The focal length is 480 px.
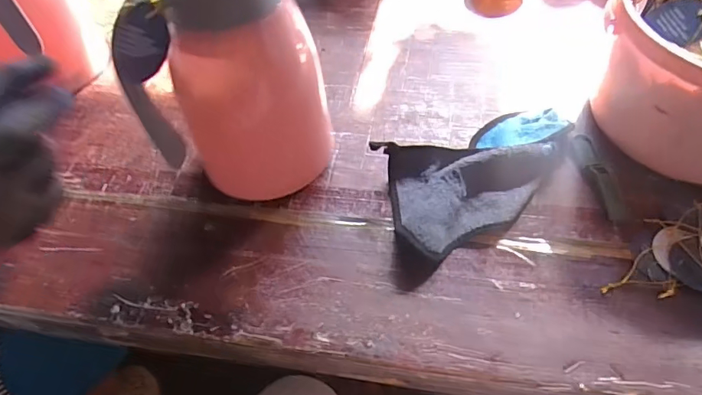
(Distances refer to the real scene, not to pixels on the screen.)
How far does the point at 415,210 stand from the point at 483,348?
12.8 cm

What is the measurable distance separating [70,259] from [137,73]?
223 mm

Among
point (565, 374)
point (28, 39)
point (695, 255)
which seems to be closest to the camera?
point (565, 374)

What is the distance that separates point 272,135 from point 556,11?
44.8cm

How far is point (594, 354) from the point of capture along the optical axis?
0.373 meters

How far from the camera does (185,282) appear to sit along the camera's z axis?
0.434 m

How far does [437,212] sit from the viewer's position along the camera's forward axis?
421 millimetres

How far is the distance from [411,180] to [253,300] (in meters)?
0.191

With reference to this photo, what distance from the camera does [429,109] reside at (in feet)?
1.799

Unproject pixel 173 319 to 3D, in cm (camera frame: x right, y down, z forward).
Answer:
(-15.2, 10.5, 41.3)

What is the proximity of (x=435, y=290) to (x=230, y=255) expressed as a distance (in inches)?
7.53

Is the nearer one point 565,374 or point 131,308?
point 565,374

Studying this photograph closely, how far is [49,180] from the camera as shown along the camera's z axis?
1.082 feet

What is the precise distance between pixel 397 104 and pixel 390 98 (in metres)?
0.014

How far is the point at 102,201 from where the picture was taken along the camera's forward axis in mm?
500

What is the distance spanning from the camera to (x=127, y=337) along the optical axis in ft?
1.418

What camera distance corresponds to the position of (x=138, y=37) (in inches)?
12.56

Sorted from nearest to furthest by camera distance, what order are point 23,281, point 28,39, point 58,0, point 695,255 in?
point 695,255 → point 23,281 → point 28,39 → point 58,0

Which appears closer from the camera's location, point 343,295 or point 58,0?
point 343,295

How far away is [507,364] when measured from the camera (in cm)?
37.2

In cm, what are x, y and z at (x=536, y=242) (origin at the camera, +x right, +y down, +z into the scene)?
(17.0, 4.1, 43.5)

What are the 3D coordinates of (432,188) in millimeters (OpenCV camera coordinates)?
(75, -8, 437)
